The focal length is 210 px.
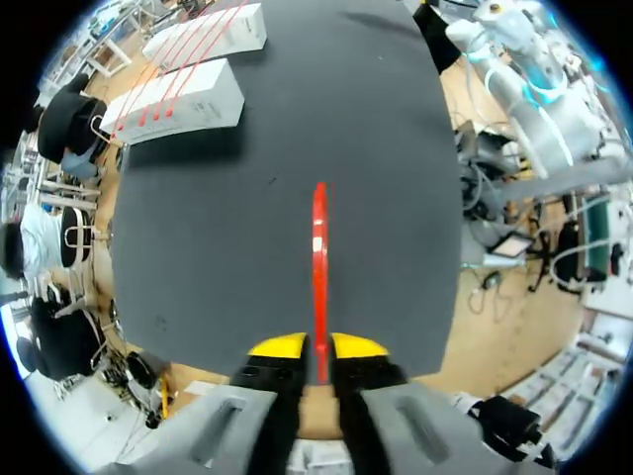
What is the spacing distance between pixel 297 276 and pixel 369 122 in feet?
0.893

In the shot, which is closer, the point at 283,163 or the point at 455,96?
the point at 283,163

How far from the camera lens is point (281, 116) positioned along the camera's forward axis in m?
0.290

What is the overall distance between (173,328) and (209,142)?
1.083 ft

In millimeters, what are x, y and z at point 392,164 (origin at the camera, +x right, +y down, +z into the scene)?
(112, -126, 300)

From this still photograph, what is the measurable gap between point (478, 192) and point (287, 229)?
3.125 ft

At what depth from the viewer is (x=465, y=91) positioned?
44.51 inches

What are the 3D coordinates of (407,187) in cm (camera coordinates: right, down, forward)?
(13.6, -9.0, 30.2)

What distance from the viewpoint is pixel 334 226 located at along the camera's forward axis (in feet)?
0.973

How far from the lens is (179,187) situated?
283 millimetres

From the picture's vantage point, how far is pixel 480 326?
3.644 ft

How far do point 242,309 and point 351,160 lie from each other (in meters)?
0.278

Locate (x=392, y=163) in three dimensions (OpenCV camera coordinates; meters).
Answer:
(0.112, -0.127, 0.300)

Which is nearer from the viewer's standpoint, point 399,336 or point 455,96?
point 399,336

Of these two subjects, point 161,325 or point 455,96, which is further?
point 455,96

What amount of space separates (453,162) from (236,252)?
0.400 m

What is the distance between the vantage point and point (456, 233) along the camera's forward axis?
30.8 cm

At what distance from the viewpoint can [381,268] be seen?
301mm

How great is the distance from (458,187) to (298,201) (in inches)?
11.12

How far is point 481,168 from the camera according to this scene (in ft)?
2.702

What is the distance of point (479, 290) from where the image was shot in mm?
1099
